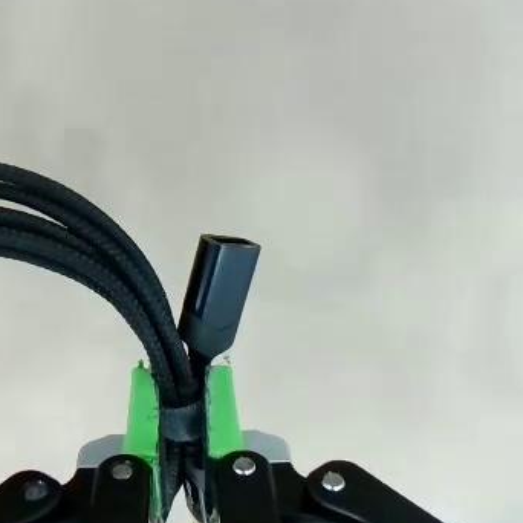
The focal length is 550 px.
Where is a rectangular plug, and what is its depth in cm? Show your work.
Position in the image: (219, 291)
Edges: (199, 360), (231, 238)
Span in the image = sqrt((231 - 199)^2 + (360 - 238)^2) = 126 px
Physical span: about 3.3 cm
Depth = focal length * physical span / span in the image = 550 * 3.3 / 126 = 14.4 cm
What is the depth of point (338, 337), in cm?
30.2
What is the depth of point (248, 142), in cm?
26.9
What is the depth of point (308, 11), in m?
0.244
